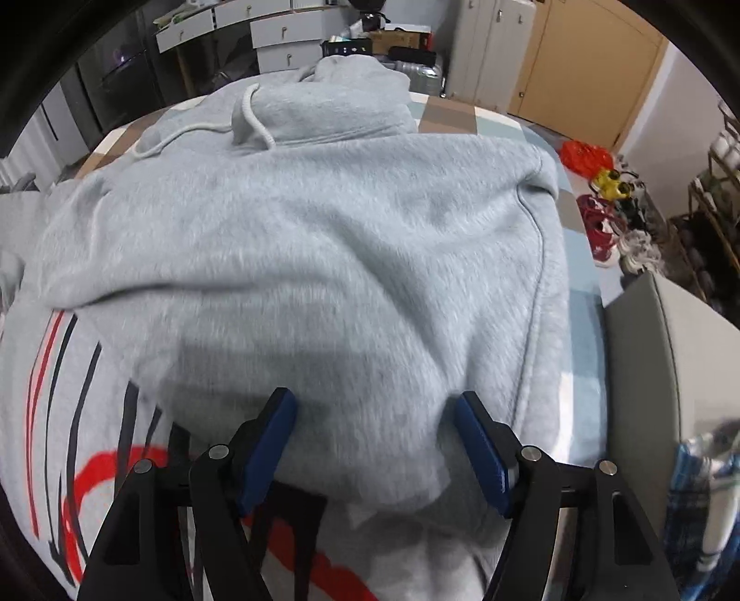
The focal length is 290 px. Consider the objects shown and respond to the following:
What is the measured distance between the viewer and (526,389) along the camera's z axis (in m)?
0.096

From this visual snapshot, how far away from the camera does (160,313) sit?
116 millimetres

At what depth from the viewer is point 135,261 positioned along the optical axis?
0.125 metres

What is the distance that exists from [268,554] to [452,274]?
5.42 inches

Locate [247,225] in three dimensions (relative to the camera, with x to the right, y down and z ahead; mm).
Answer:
(-65, -47, 128)

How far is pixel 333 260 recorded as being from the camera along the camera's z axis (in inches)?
4.79

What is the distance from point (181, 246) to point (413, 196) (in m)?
0.135

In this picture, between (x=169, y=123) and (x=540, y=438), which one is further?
(x=169, y=123)

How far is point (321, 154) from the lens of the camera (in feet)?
0.482

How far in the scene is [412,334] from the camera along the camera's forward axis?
0.355 feet

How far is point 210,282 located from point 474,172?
0.500 ft

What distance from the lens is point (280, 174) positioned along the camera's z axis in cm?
14.8

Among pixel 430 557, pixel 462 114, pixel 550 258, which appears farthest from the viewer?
pixel 462 114

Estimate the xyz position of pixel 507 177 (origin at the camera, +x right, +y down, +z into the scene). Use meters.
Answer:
(0.076, -0.082, 0.139)

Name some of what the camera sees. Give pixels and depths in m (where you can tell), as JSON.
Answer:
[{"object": "red bag", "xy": [585, 156], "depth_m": 0.890}, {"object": "hoodie", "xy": [323, 258], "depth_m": 0.121}, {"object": "grey box", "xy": [656, 370]}]

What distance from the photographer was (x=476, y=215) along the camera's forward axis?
0.139 metres

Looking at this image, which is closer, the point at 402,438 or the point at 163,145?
the point at 402,438

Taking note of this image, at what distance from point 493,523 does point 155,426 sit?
0.487ft
